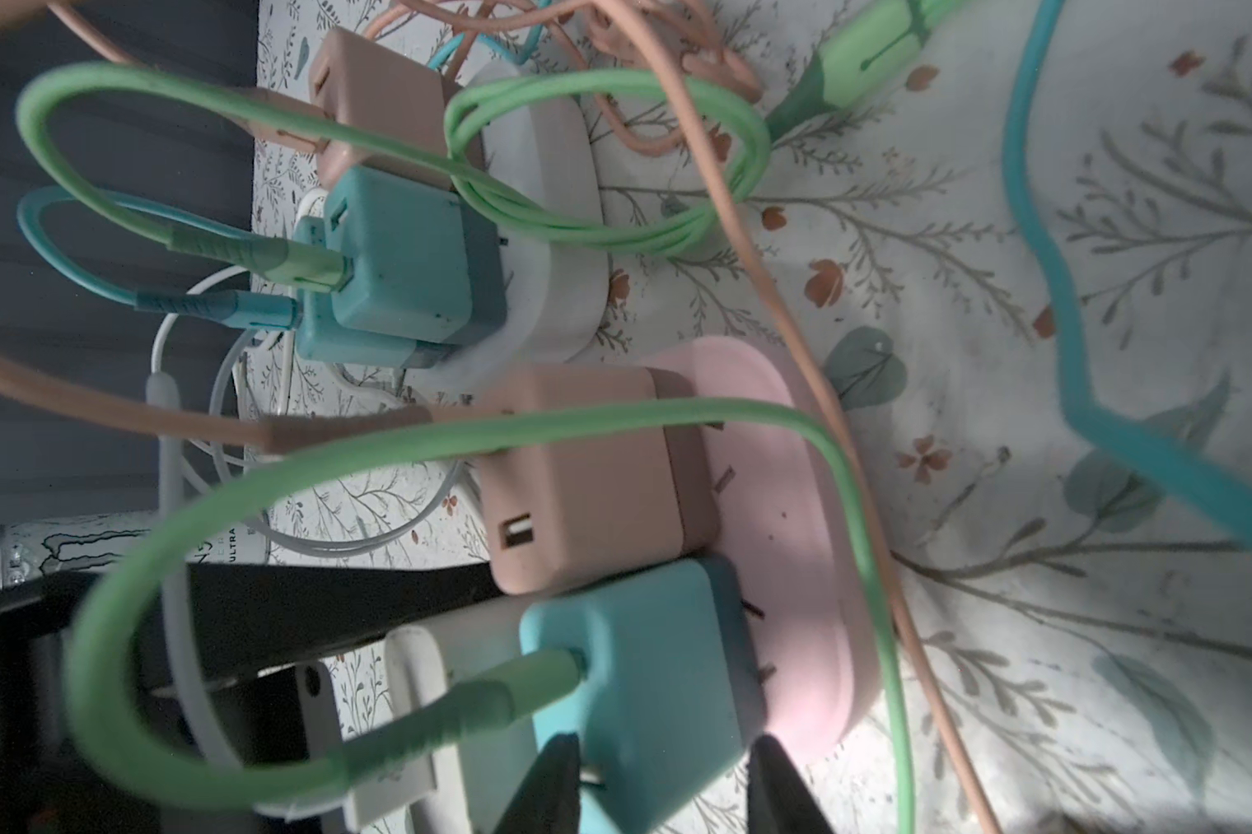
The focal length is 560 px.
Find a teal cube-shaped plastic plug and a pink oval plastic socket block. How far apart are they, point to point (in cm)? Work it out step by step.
Teal cube-shaped plastic plug: pixel (661, 713), depth ~ 9.9 cm
Pink oval plastic socket block: pixel (782, 524), depth ~ 12.1 cm
Gap in the image plane ~ 3.9 cm
Depth gap = 12.1 - 9.9 = 2.2 cm
Distance = sqrt(gap in the image plane**2 + depth gap**2) = sqrt(3.9**2 + 2.2**2) = 4.5 cm
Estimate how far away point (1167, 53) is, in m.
0.103
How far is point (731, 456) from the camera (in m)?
0.127
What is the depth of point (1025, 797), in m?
0.120
